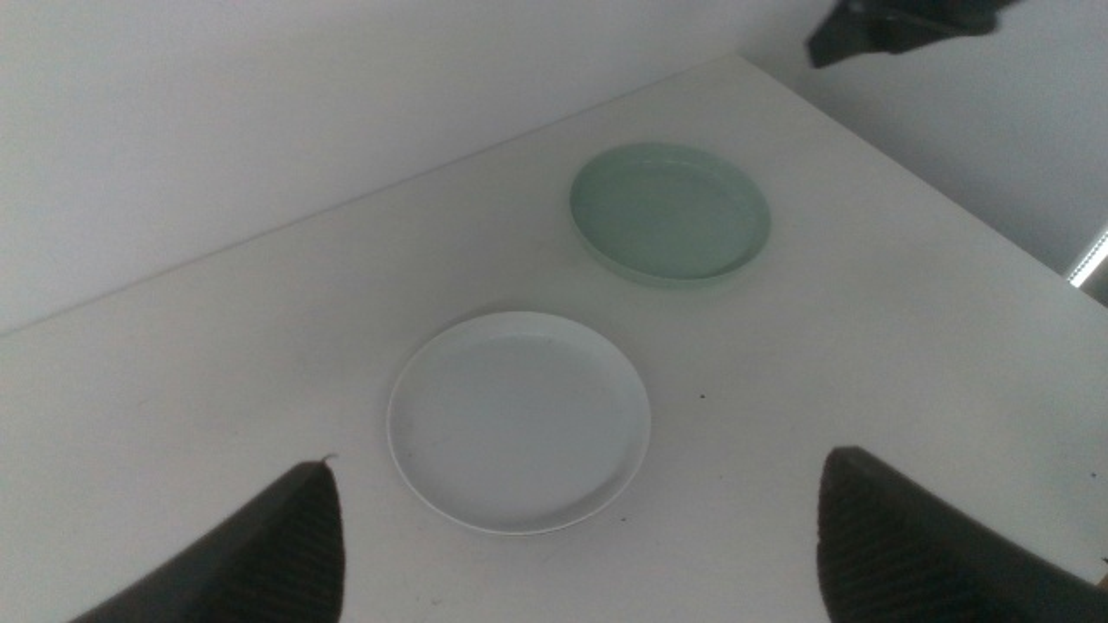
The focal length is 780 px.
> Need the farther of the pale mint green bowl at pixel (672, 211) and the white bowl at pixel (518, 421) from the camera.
the pale mint green bowl
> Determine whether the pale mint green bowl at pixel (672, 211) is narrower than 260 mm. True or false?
true
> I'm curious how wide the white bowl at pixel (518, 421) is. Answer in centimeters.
approx. 18.9 cm
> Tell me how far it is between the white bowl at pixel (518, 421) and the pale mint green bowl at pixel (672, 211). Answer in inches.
approx. 10.3 in
